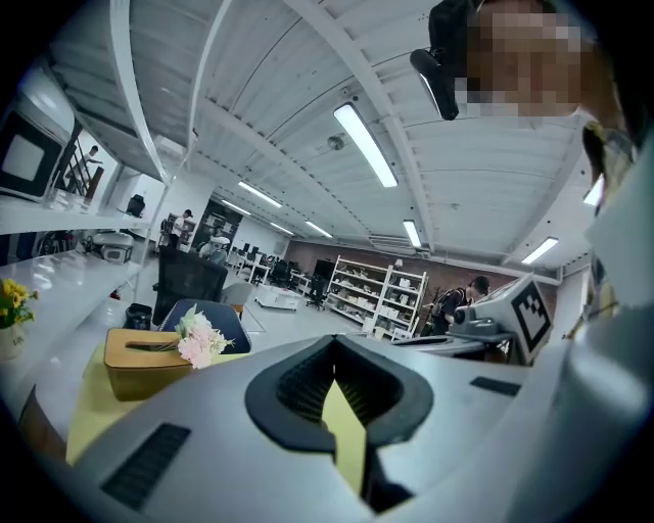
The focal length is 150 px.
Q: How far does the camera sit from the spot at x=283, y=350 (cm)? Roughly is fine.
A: 8 centimetres
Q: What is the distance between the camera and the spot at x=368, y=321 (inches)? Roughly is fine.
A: 162 inches
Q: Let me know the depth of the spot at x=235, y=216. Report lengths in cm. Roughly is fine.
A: 454 centimetres
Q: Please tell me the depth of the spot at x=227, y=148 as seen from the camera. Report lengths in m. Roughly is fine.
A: 2.52 metres
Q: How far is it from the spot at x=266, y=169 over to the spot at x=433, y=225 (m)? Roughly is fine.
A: 3.96 metres
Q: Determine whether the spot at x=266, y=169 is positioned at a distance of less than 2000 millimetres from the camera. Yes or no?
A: no
